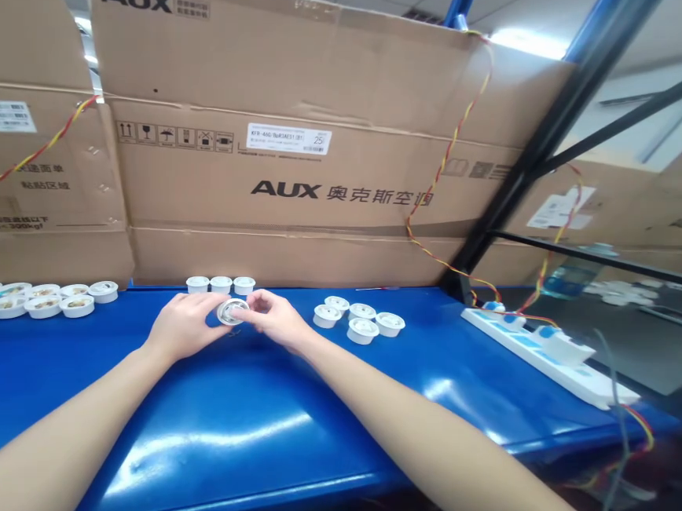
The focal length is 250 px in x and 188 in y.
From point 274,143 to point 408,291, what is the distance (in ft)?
1.922

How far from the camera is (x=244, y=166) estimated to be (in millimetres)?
398

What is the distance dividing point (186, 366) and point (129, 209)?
0.366m

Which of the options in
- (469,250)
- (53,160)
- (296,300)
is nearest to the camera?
(53,160)

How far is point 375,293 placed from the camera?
72.4 centimetres

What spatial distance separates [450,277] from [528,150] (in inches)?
15.72

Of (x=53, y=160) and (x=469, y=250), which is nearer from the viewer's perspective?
(x=53, y=160)

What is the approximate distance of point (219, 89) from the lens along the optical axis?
1.063ft

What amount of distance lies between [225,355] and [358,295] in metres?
0.415

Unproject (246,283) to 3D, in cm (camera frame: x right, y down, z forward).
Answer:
(-20.7, 8.4, 52.3)

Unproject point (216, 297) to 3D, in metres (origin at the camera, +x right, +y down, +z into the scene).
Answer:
(-0.167, 0.077, 0.310)

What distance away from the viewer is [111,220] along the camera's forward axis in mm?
338

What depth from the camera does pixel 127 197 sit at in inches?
13.77

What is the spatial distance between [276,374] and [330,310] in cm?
18.0

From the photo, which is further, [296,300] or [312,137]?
[296,300]

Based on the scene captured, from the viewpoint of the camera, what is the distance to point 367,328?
480 millimetres

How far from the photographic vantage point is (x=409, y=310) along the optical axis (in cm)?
74.3

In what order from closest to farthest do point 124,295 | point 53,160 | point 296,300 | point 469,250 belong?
point 53,160, point 124,295, point 296,300, point 469,250

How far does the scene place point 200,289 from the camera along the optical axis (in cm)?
48.2

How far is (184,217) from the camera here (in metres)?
0.404

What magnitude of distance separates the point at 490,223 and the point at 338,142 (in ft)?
1.478

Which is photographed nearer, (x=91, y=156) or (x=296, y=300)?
(x=91, y=156)

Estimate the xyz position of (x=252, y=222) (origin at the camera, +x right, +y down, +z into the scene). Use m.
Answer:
(-0.172, -0.086, 0.466)
